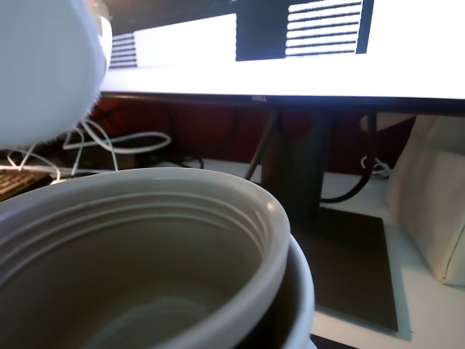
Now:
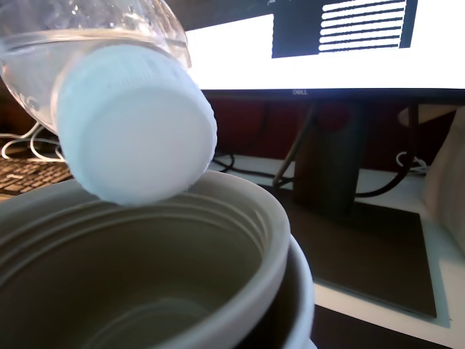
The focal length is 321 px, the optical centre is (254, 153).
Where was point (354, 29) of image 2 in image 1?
[320, 33]
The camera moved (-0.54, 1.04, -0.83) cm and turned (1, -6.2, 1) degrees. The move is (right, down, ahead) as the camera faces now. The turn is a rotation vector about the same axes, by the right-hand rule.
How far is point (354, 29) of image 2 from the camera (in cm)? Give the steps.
In image 1: (320, 33)
Lens distortion: too large to triangulate
Estimated depth ~ 25.5 cm
